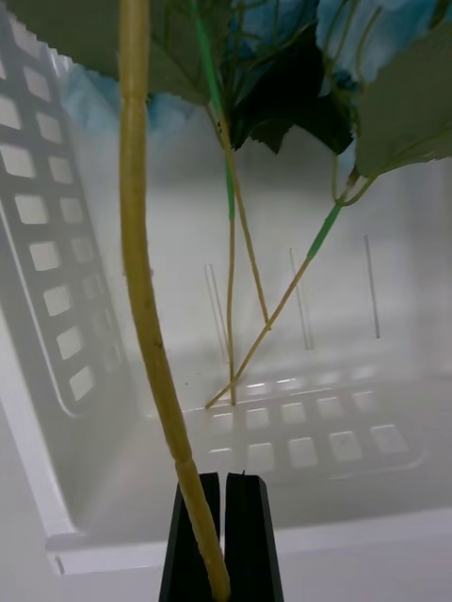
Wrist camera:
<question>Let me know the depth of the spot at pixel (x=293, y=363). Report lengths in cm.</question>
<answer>26.7 centimetres</answer>
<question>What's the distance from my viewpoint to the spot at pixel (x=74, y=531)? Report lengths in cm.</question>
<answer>18.5 centimetres</answer>
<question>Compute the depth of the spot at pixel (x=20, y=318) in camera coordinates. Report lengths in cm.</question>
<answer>17.4 centimetres</answer>
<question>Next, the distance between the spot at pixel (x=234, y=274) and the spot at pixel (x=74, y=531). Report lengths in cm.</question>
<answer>17.4 centimetres</answer>
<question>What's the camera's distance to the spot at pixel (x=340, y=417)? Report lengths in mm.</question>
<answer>237 millimetres</answer>
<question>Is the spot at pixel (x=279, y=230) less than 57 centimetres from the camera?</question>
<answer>Yep</answer>
